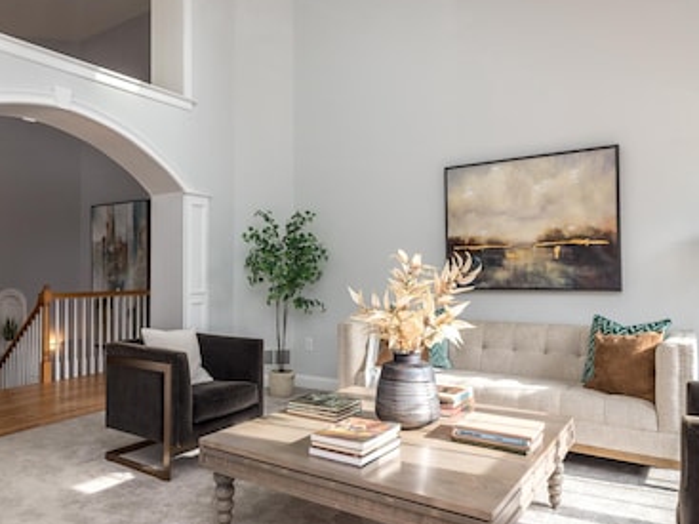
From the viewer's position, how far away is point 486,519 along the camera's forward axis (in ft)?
5.42

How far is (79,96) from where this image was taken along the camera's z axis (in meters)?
4.03

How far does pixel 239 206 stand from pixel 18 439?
2.84 metres

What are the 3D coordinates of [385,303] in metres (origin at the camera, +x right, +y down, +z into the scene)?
(0.15, 0.19, 2.42)

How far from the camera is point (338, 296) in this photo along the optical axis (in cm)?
528

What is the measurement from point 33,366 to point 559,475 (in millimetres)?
5662

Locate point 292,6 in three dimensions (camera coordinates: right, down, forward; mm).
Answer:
(-605, -2646, 5545)

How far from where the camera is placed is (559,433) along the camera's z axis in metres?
2.48

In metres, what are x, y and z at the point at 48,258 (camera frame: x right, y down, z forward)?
(-4.52, -0.06, 7.82)

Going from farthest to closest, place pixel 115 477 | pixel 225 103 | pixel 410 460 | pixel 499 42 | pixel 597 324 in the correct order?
pixel 225 103
pixel 499 42
pixel 597 324
pixel 115 477
pixel 410 460

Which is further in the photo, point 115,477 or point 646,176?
point 646,176

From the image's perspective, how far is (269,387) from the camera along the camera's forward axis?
5.22 meters

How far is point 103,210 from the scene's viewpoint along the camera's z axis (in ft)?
25.3

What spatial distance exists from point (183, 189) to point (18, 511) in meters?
3.01

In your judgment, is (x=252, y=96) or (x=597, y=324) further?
(x=252, y=96)

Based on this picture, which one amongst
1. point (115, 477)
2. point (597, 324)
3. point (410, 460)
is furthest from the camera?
point (597, 324)

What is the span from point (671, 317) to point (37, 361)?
20.1ft

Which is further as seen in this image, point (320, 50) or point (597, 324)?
point (320, 50)

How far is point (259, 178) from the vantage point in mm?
5527

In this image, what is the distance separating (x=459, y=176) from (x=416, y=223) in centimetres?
58

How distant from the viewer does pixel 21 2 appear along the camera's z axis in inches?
266

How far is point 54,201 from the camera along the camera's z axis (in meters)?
7.87

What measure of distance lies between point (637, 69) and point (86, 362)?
5.84 metres
